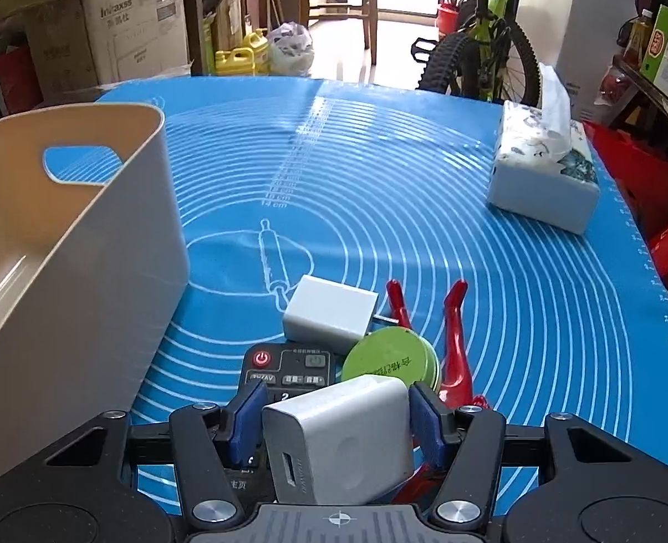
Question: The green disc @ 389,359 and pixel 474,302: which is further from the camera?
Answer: pixel 474,302

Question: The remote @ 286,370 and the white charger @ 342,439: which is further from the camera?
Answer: the remote

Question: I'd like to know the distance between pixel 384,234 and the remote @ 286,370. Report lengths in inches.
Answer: about 5.4 in

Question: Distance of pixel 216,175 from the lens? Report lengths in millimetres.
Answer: about 355 mm

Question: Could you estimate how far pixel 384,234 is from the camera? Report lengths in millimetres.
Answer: about 302 mm

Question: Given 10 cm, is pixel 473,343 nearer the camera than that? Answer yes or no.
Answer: no

